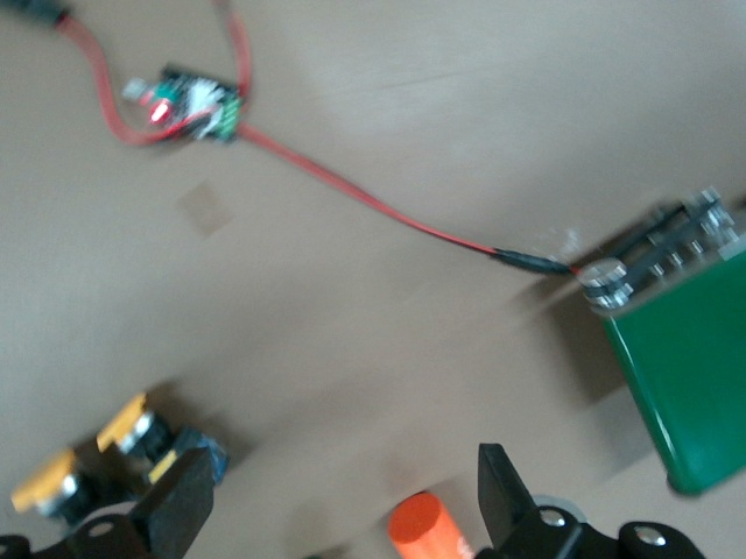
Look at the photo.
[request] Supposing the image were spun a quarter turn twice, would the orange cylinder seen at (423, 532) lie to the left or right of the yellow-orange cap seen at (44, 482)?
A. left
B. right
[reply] A
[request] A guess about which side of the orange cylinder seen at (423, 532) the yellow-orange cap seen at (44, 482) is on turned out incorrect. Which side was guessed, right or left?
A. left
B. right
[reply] B
